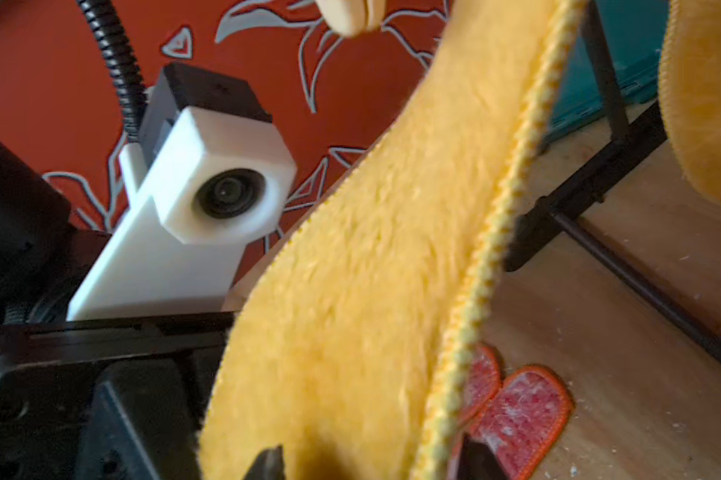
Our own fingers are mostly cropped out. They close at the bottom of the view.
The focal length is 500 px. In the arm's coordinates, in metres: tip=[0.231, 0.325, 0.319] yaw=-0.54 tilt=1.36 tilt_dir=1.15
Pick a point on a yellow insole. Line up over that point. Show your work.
Yellow insole: at (354, 333)
Spot straight below the gripper: (374, 471)
Gap right in the image ≈ 0.006 m, after correcting for the viewing angle (in raw pixels, the point is left of the landing spot)
Gap up in the image ≈ 0.015 m
Image right, in the arm's axes = (cos(yaw), sin(yaw)) = (cos(-0.54), sin(-0.54)) = (0.858, -0.514)
Image up, in the arm's axes = (-sin(yaw), cos(yaw)) = (0.514, 0.858)
Move = gap right × image right + gap up × image up = 0.006 × (0.858, -0.514) + 0.015 × (0.514, 0.858) = (0.013, 0.010) m
Goal = tip + move = (0.231, 0.325) + (0.013, 0.010) = (0.244, 0.335) m
Distance to move = √(0.013² + 0.010²) = 0.016 m
Lined up already (within 0.02 m)? 0.016 < 0.02, so yes
